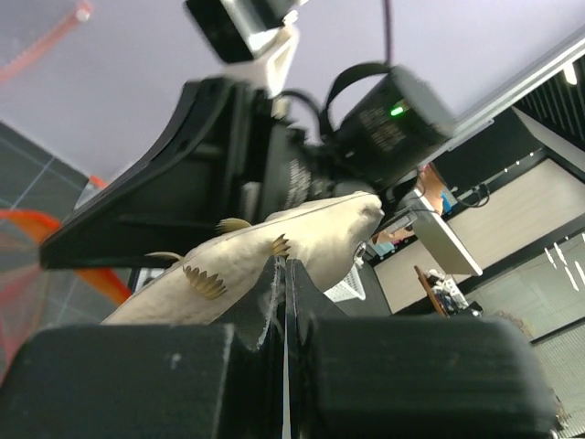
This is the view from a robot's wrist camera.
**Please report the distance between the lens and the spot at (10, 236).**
1.5ft

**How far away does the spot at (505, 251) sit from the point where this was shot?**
13.6ft

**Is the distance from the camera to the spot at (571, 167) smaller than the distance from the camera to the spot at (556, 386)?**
No

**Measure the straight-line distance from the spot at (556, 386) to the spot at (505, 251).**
4.7ft

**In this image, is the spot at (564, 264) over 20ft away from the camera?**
No

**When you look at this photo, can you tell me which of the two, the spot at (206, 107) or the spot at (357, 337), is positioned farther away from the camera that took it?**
The spot at (206, 107)

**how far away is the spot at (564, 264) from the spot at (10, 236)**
15.3ft

